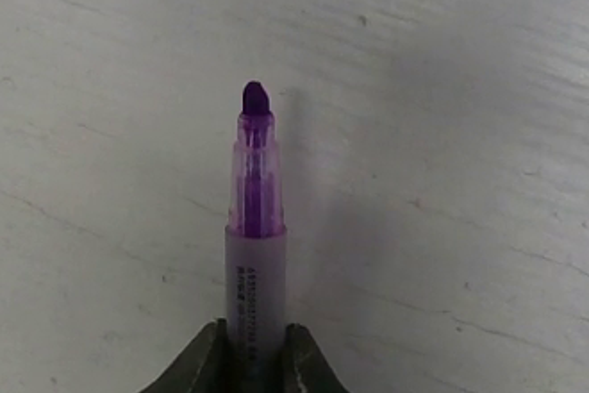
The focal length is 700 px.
What's the z-distance of the pen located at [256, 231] from the camera?
Answer: 0.121 m.
